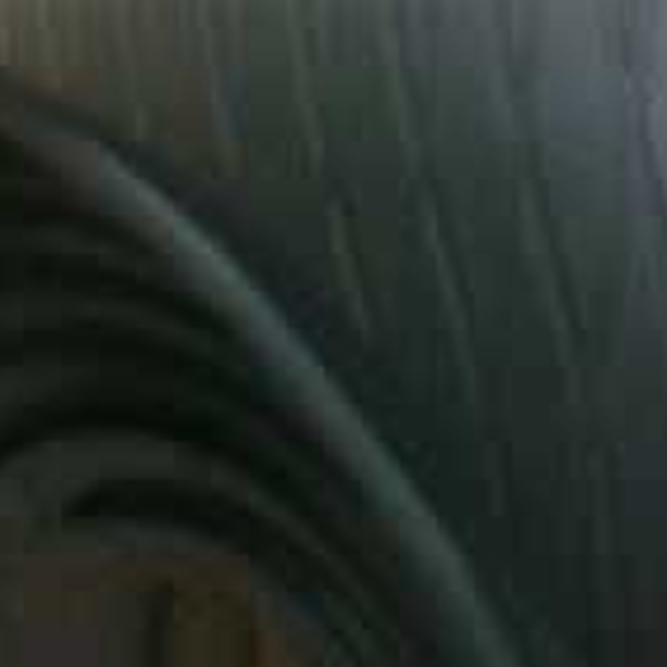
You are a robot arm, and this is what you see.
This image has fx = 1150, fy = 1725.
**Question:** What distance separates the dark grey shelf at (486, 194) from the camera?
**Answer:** Looking through the camera, the dark grey shelf at (486, 194) is about 10.5 centimeters away.

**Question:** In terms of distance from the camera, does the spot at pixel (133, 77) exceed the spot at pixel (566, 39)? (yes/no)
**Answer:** yes

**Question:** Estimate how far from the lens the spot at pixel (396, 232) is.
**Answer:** The distance from the camera to the spot at pixel (396, 232) is 11.0 centimeters.

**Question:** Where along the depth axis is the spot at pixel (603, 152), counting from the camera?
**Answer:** The estimated depth of the spot at pixel (603, 152) from the camera is 10.0 centimeters.

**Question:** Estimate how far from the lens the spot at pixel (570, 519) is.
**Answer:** The spot at pixel (570, 519) appears at a camera distance of 10.5 centimeters.

